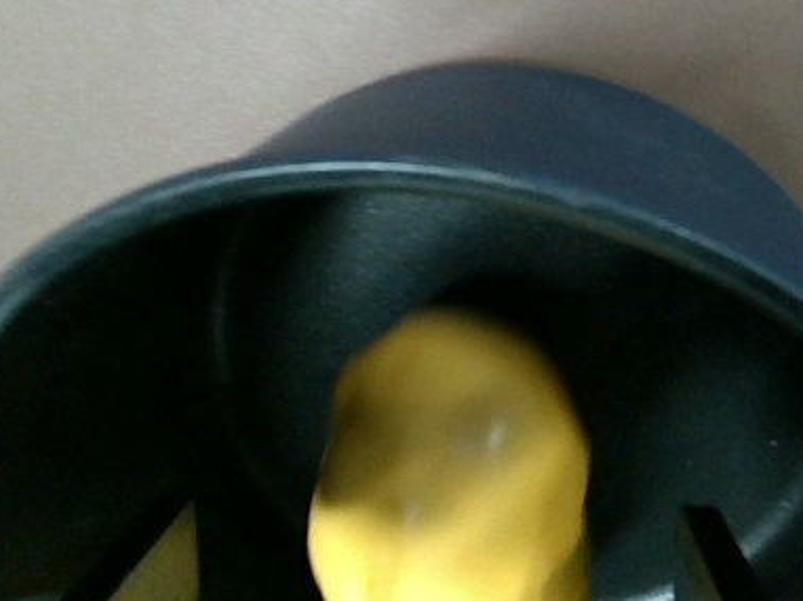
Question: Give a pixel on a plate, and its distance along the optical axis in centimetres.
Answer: No plate visible

